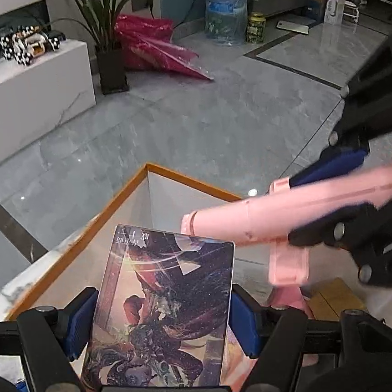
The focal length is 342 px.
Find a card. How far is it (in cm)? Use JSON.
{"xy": [162, 309], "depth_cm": 13.0}
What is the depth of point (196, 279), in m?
0.137
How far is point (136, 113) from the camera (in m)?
1.382
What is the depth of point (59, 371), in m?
0.067
